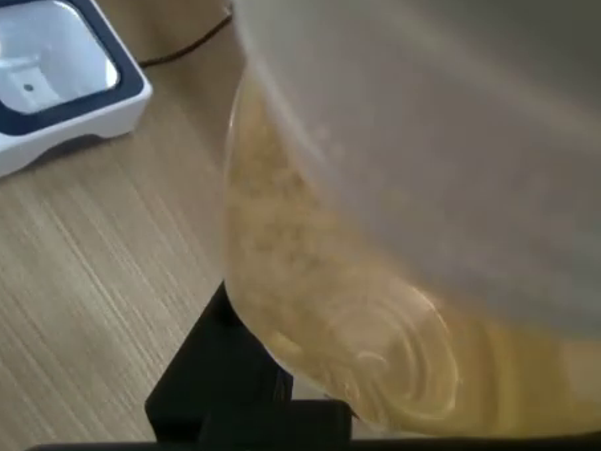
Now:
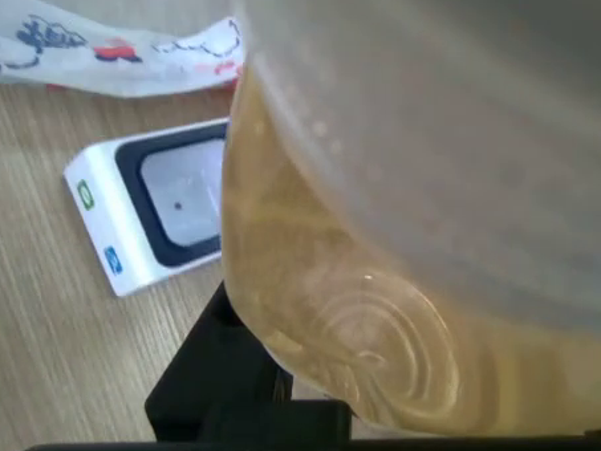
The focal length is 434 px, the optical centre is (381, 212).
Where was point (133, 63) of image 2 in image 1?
out of view
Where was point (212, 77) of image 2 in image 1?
out of view
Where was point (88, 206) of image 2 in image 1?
out of view
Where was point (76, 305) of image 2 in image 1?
out of view
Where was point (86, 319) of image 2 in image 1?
out of view
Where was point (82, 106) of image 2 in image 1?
out of view
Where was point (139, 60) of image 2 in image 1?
out of view
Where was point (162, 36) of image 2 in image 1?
out of view
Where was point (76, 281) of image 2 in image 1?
out of view
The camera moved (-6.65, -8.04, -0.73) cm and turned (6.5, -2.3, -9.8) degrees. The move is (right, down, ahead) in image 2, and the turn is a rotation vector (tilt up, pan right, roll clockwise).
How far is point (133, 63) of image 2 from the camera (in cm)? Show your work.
Match in image 1: out of view, so can't triangulate
Depth ≈ 27.9 cm
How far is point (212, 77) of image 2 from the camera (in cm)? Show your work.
Match in image 1: out of view, so can't triangulate
Depth ≈ 30.7 cm
